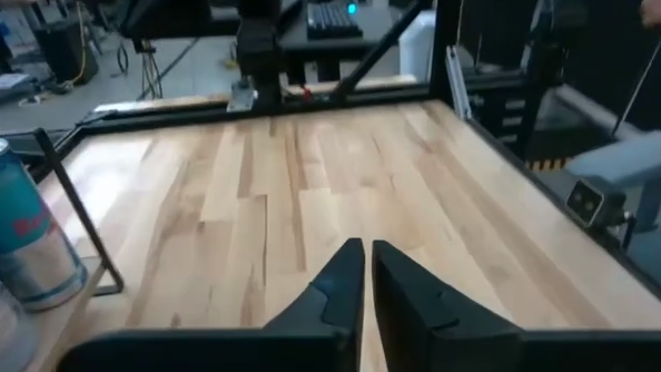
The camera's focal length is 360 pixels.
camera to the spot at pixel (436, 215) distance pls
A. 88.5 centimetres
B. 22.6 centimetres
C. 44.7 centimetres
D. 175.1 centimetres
C.
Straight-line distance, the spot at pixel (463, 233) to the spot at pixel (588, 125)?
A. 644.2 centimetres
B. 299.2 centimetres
B.
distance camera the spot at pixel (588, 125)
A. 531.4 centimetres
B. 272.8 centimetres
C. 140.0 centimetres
B.
